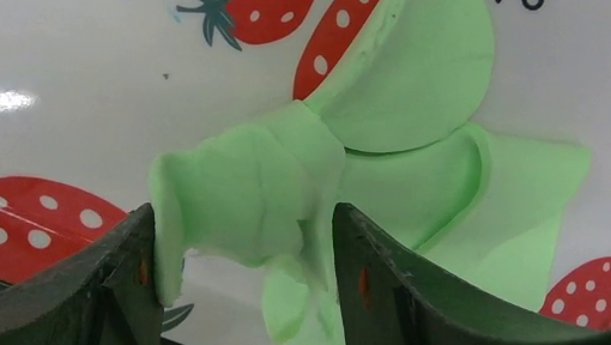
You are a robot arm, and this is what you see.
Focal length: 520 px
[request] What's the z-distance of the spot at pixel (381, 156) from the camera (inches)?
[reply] About 6.7 inches.
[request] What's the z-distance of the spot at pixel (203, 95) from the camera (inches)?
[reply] About 6.3 inches.
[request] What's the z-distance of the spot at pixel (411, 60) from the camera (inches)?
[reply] About 6.2 inches.
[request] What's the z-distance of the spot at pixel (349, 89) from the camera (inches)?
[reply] About 6.2 inches.
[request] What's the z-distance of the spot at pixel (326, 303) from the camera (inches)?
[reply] About 7.3 inches.
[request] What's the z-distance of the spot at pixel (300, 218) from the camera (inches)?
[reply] About 5.9 inches.
